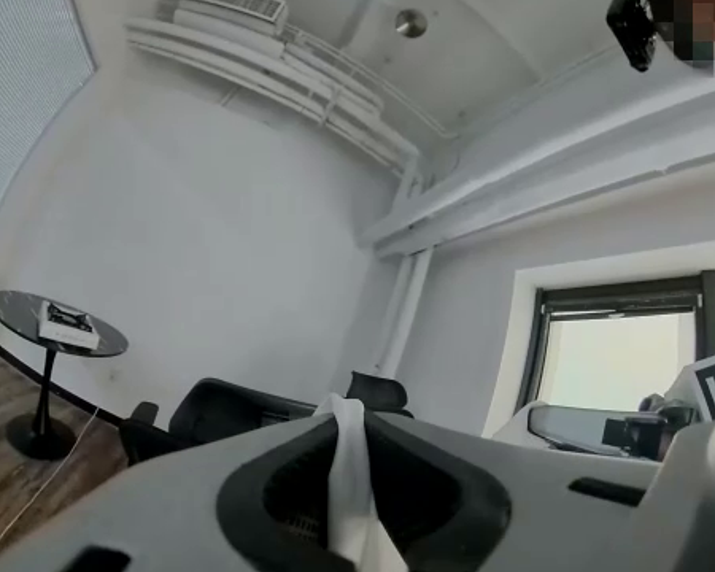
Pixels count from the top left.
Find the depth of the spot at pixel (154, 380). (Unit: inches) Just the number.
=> 50.7
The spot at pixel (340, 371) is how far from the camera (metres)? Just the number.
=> 1.894
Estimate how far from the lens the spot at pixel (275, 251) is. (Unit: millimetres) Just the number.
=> 1775
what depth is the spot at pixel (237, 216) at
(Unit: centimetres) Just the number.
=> 167.2
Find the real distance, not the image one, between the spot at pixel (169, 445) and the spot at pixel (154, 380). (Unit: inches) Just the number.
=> 60.1
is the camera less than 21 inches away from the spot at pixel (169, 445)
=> Yes.
